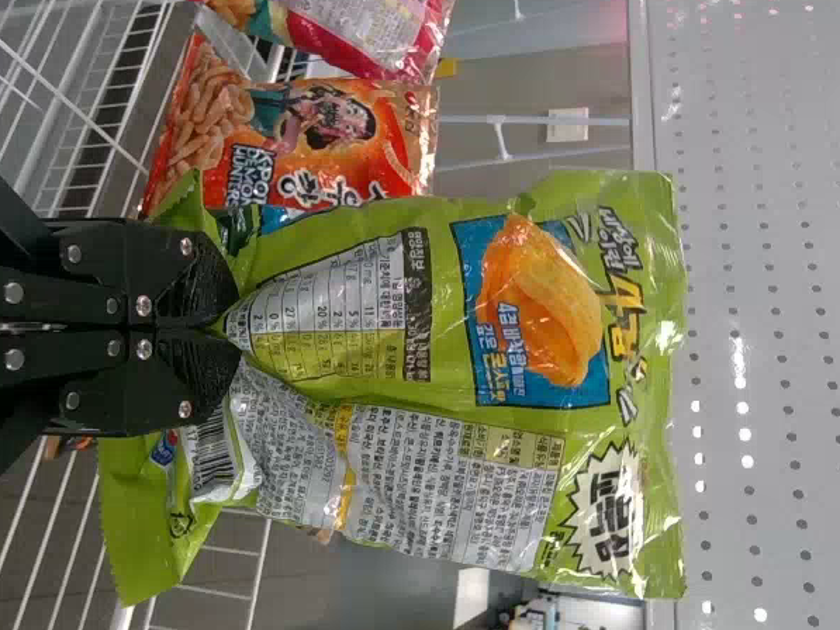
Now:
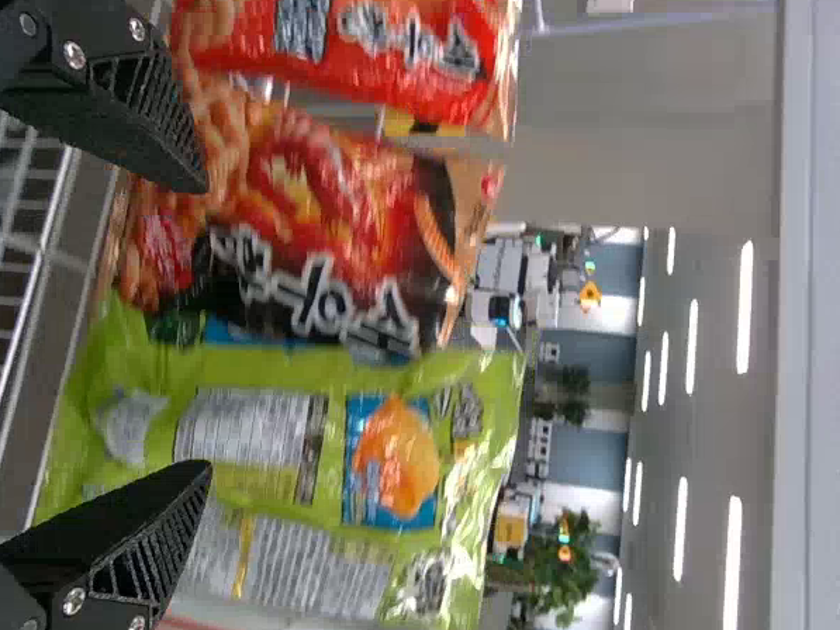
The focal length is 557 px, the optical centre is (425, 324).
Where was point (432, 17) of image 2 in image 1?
[355, 177]
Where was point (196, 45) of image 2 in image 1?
[163, 207]
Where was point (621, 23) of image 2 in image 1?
[577, 149]
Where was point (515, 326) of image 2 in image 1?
hidden
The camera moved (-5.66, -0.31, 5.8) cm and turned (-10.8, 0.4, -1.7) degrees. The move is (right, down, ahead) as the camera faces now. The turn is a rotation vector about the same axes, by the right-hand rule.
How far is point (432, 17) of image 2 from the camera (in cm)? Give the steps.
Same point in image 1: (355, 177)
Lens distortion: small
With the camera's turn undone = (355, 177) rotated by (10.8, -0.4, 1.7) degrees = (352, 55)
Disparity in x = 352 - 432 = -80 px
Pixels from centre = 352 - 425 = -73 px
Depth = (focal length × move right - pixels from centre × move ahead) / disparity = (557 × (-5.66) - (-73) × 5.8) / (-80) = (-3152.62 - (-423.4)) / (-80) = -2729.22 / (-80) = 34.1 cm
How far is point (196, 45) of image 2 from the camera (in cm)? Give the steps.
Same point in image 1: (163, 207)
Lens distortion: small
With the camera's turn undone = (163, 207) rotated by (10.8, -0.4, 1.7) degrees = (147, 82)
Disparity in x = 147 - 196 = -49 px
Pixels from centre = 147 - 425 = -278 px
Depth = (focal length × move right - pixels from centre × move ahead) / disparity = (557 × (-5.66) - (-278) × 5.8) / (-49) = (-3152.62 - (-1612.4)) / (-49) = -1540.22 / (-49) = 31.4 cm
